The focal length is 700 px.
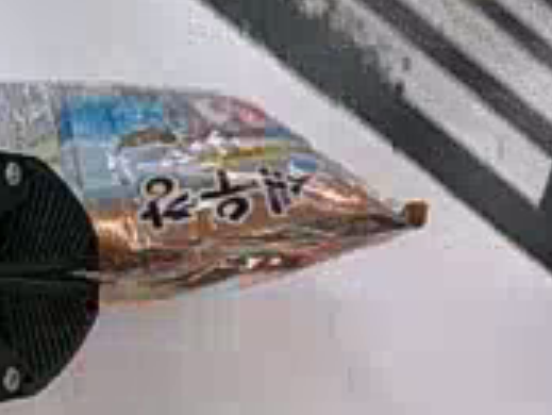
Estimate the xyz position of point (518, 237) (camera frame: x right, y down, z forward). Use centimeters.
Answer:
(76.4, 9.6, 214.3)

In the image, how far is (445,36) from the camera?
9.758ft

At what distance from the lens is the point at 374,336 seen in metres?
0.415

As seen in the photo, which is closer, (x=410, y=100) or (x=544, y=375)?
(x=544, y=375)

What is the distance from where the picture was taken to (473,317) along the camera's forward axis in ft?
1.557

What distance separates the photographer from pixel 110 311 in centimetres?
34.1

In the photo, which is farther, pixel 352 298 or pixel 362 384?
pixel 352 298

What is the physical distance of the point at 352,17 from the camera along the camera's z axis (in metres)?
2.637

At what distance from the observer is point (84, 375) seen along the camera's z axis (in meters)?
0.312

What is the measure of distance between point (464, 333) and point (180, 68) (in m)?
0.273

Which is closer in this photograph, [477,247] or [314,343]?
[314,343]

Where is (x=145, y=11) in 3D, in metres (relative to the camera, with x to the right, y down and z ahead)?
(-0.097, -0.146, 0.540)

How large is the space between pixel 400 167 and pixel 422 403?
0.222 meters

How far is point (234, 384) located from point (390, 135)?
1.911m

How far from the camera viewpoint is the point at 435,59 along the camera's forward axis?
2.766 meters

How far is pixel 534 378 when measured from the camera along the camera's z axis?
0.461m

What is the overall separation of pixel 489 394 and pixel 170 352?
8.43 inches
